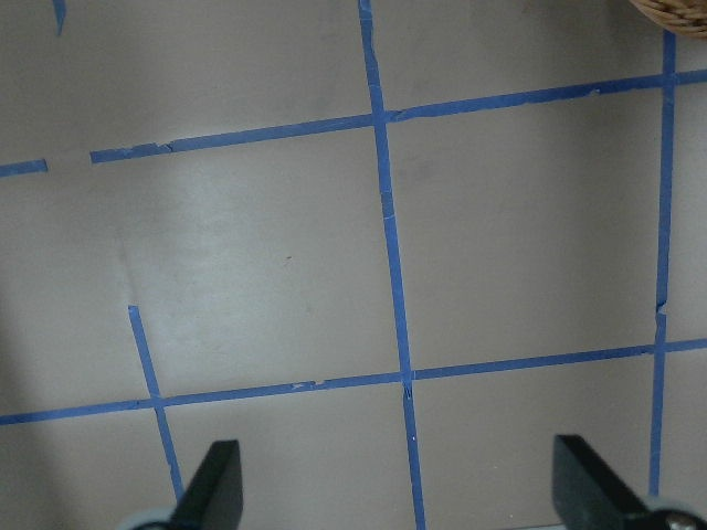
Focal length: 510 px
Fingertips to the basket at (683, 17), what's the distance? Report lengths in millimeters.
349 millimeters.
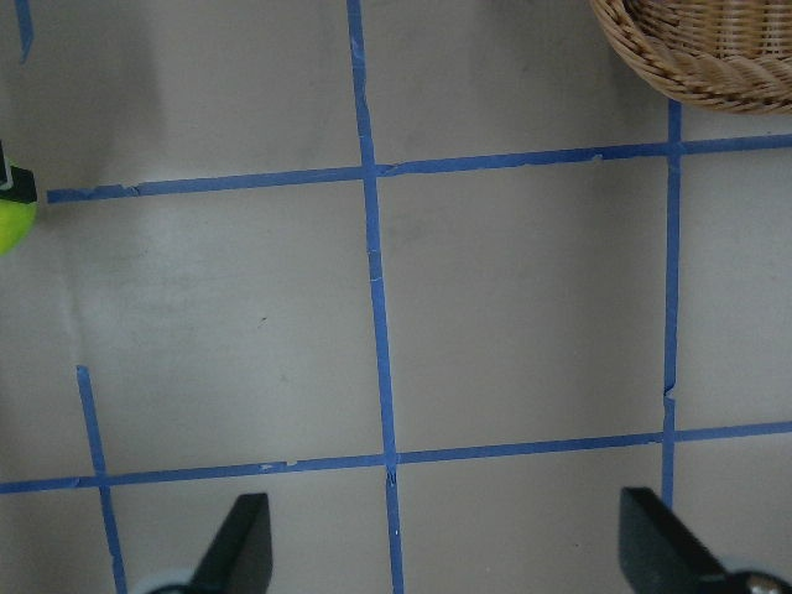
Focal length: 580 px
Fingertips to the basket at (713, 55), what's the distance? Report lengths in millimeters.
411 millimeters.
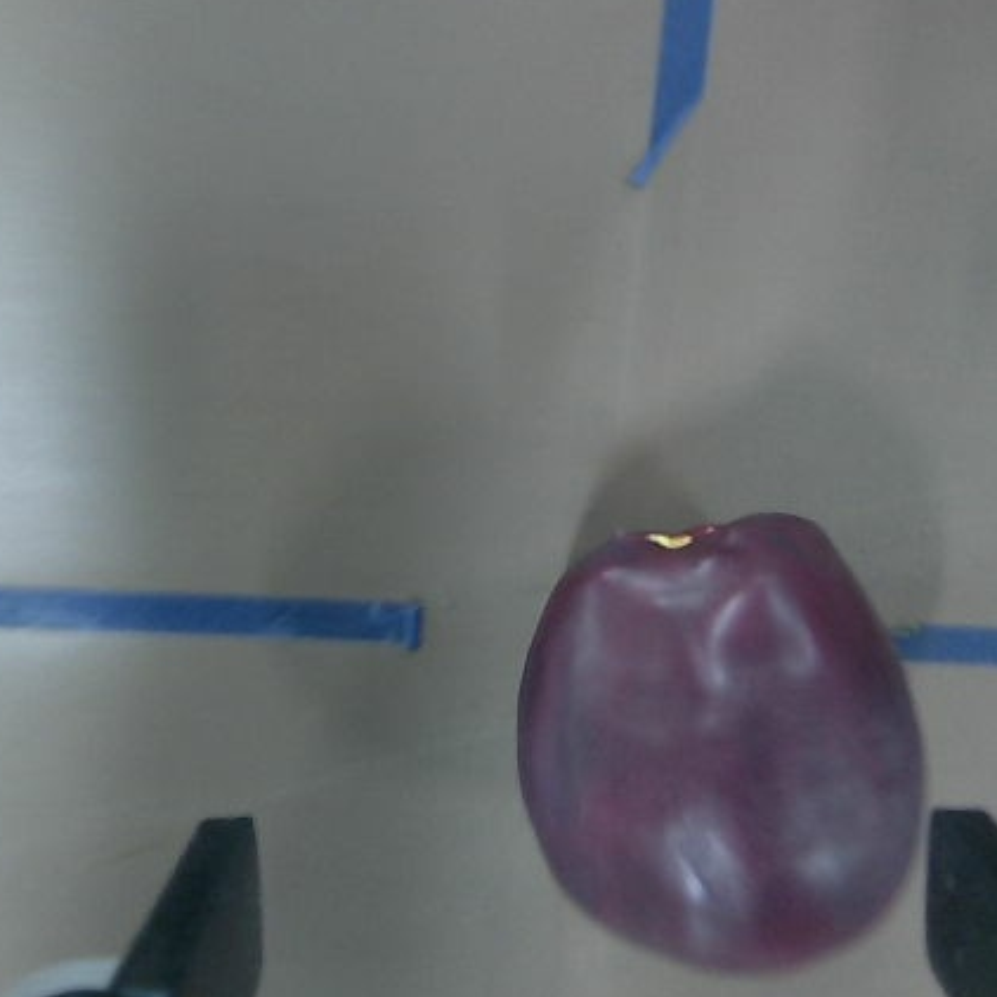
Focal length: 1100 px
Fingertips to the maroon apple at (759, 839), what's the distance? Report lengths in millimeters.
54 millimeters.
